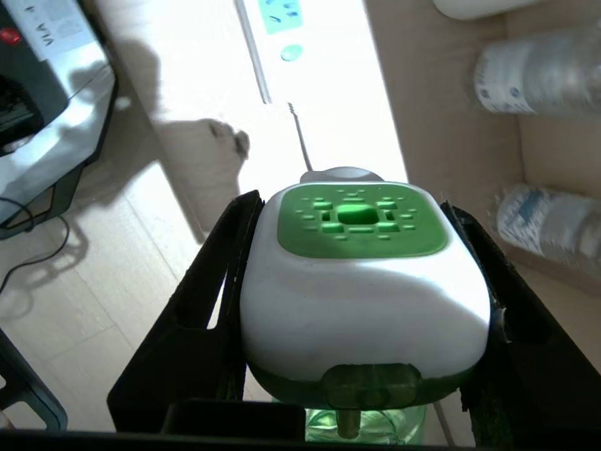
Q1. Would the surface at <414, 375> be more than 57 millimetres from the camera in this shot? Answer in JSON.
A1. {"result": true}

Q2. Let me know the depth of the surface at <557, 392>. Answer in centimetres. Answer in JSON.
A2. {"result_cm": 6.2}

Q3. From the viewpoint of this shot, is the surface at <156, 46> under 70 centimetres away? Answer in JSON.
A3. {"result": true}

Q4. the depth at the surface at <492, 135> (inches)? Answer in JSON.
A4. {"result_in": 17.5}

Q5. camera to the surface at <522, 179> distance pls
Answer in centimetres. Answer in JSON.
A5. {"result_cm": 47.2}

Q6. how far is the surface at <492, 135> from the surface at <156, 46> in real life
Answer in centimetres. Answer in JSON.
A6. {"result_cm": 35.4}

